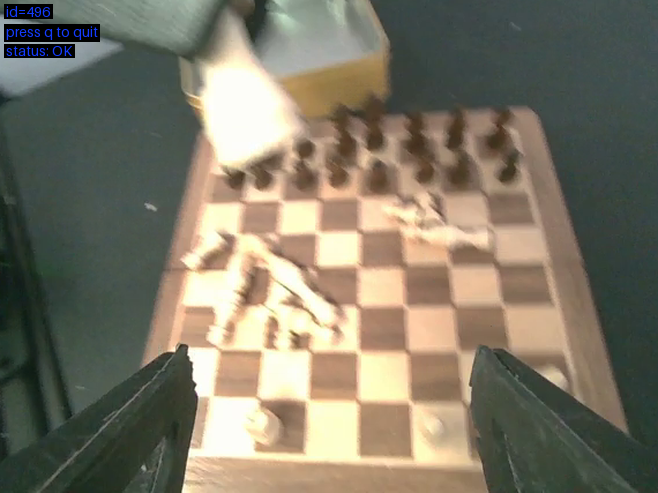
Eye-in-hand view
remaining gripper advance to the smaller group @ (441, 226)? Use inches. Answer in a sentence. The remaining forward travel before the fingers are even with the smaller group @ (441, 226) is 7.9 in.
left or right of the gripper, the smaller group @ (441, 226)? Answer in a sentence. To bring the tool in line with the smaller group @ (441, 226), nudge it right.
